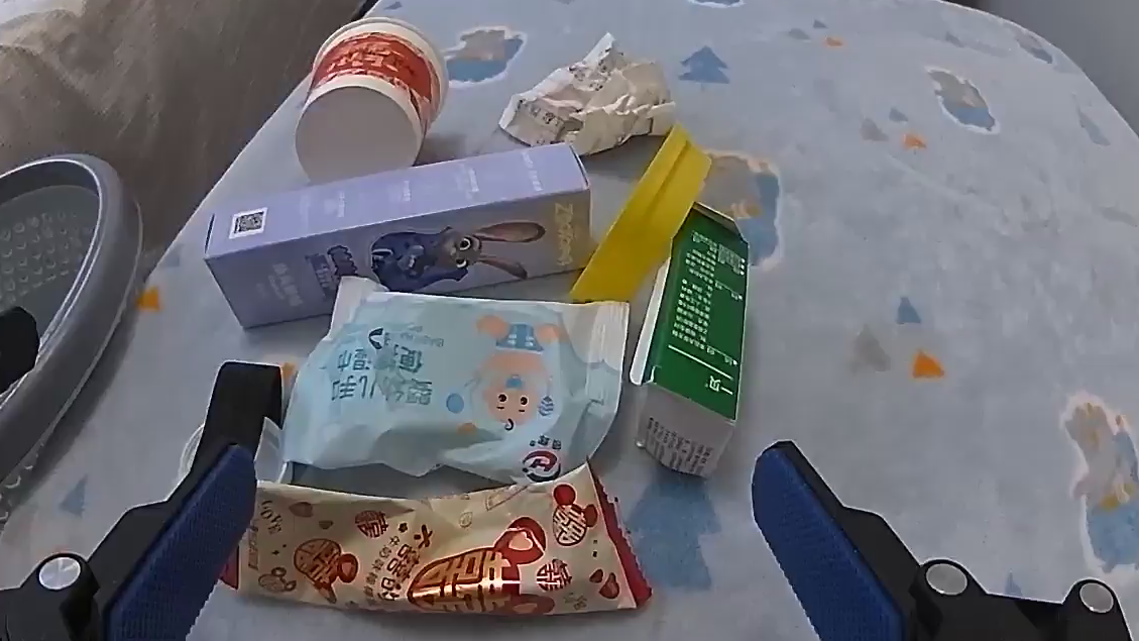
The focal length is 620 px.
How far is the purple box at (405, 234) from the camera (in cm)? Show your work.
Real span ≈ 14.7 cm
Edge pixels: (211, 269), (588, 202)
Span in pixels = sqrt((588 - 211)^2 + (269 - 202)^2) = 383 px
Depth = focal length * real span / span in pixels = 620 * 14.7 / 383 = 23.8 cm
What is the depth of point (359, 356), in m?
0.19
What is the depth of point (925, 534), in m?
0.16
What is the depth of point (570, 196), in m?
0.23
